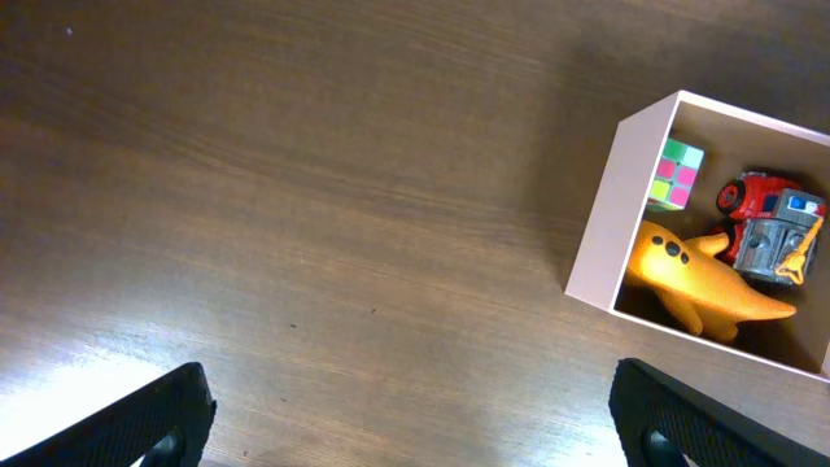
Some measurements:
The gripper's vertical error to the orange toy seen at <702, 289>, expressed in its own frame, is 132 mm down.
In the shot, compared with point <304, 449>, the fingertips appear higher.
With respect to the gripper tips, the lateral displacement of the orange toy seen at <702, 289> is 249 mm to the right.
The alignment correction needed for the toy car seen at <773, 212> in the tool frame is 315 mm to the right and 72 mm down.
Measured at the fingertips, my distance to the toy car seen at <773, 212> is 421 mm.
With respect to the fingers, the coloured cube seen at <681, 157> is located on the right.
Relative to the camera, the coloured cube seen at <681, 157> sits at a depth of 375 mm.
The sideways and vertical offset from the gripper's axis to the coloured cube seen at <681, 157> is 237 mm to the right and 31 mm down.
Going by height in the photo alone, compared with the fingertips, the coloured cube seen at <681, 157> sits higher.
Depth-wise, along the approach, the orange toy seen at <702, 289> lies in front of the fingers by 236 mm.
